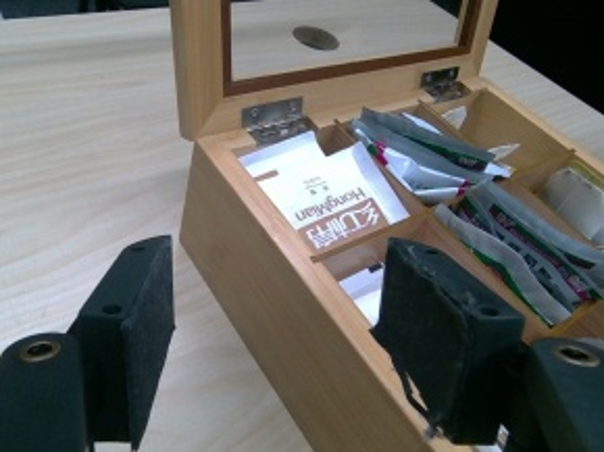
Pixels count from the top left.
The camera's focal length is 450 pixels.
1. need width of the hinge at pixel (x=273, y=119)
I'd say 0.8 inches.
